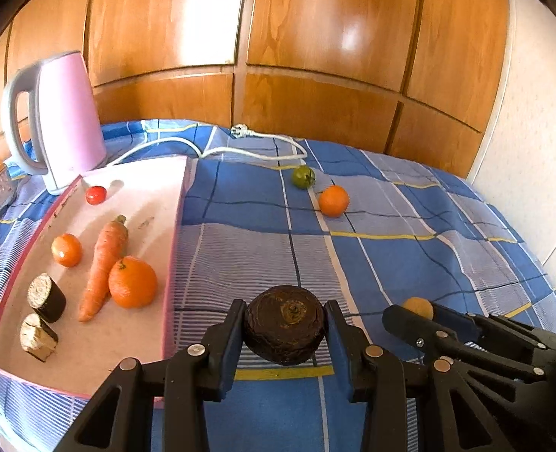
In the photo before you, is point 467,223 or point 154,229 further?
point 467,223

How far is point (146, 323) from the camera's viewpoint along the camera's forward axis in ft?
0.461

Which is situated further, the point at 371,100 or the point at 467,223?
the point at 371,100

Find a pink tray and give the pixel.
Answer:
[169,252]

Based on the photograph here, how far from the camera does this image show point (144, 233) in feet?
0.702

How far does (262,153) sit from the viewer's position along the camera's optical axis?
384 millimetres

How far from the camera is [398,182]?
404mm

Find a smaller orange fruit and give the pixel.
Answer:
(66, 249)

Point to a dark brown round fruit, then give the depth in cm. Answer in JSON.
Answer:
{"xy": [285, 324], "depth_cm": 10.0}

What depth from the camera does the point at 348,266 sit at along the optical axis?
0.219m

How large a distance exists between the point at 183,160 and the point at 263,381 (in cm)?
27.9

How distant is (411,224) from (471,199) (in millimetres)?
327

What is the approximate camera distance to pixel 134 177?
11.42 inches

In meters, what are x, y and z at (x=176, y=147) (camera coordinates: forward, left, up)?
(0.405, 0.196, 0.155)

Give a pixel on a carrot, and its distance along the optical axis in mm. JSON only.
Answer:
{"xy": [104, 265], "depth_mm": 151}

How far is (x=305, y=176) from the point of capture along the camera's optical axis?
12.53 inches

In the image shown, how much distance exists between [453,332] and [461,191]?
544 millimetres

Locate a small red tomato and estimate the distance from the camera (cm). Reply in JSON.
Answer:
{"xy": [95, 194], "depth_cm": 23.6}

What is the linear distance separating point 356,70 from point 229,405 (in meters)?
0.590

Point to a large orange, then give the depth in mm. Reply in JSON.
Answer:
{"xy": [133, 282], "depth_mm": 137}

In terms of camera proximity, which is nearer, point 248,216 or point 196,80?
point 248,216

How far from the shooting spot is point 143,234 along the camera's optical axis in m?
0.213

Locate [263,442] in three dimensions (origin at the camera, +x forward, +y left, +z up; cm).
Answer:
(9.0, 0.9, -12.3)
